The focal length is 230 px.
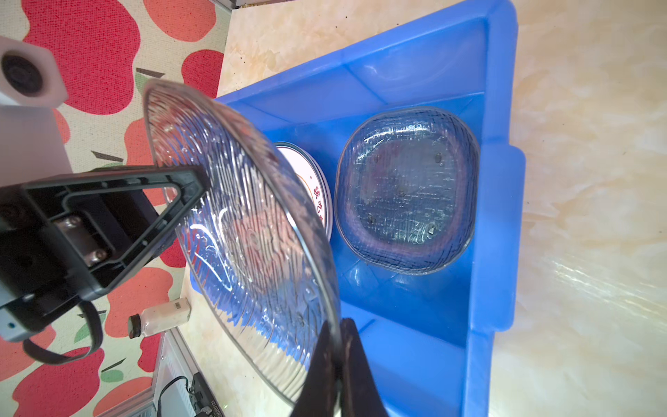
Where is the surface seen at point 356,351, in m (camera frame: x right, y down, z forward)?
(0.006, 0.045, 0.074)

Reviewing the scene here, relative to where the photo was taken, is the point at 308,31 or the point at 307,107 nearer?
the point at 307,107

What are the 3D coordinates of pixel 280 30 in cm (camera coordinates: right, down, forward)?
(-9.3, -25.8, 38.0)

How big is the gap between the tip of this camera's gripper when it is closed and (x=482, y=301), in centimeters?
8.3

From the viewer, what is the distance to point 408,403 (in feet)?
0.501

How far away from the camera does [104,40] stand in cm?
40.4

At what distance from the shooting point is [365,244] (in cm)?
24.7

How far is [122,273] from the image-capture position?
0.449 feet

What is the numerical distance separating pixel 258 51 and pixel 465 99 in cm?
36.3

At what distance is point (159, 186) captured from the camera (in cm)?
13.8

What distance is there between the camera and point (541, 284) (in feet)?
0.603

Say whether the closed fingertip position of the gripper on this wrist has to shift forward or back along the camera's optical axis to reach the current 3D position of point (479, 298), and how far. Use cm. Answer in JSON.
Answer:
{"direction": "forward", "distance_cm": 3.0}

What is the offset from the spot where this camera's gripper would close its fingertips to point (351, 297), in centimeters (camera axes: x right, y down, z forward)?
(1.9, 6.1, 18.8)

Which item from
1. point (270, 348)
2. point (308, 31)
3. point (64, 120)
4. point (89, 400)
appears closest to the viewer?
point (270, 348)

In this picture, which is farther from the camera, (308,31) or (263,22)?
(263,22)

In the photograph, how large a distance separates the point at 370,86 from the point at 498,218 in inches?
5.81

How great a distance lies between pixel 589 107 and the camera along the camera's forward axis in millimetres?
170

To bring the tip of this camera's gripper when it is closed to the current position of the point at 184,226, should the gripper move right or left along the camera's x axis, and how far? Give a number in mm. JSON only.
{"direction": "left", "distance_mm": 110}

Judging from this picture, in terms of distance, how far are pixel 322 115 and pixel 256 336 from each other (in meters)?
0.233

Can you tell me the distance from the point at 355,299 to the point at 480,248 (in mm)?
186

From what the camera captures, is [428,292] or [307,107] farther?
[307,107]

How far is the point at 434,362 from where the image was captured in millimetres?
191

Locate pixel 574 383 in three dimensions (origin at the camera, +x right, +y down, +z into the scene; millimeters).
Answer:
(174, 127, 172)

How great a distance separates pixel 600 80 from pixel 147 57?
65.1cm

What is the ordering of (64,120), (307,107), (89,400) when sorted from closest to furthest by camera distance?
(307,107) → (64,120) → (89,400)

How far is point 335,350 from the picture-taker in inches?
2.94

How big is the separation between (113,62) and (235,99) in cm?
34.3
